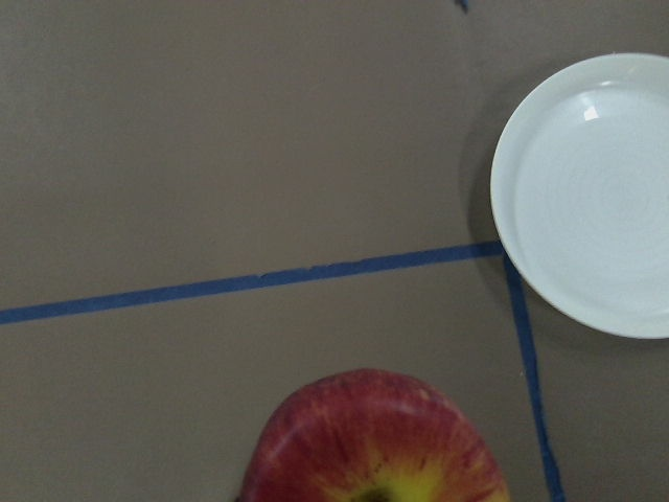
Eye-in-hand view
The camera sees the table seen at (x=210, y=126) at a depth of 34 centimetres.
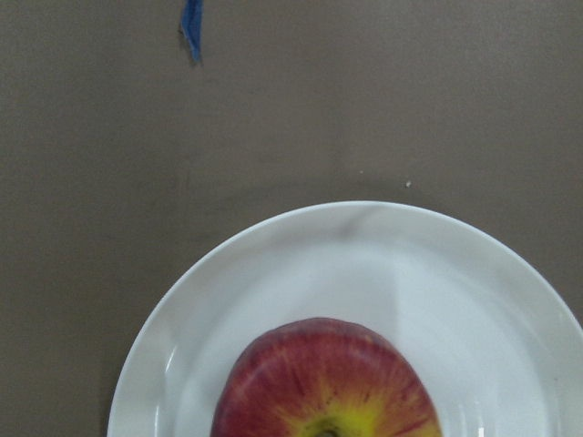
The camera sees pixel (x=574, y=143) at a depth of 18 centimetres.
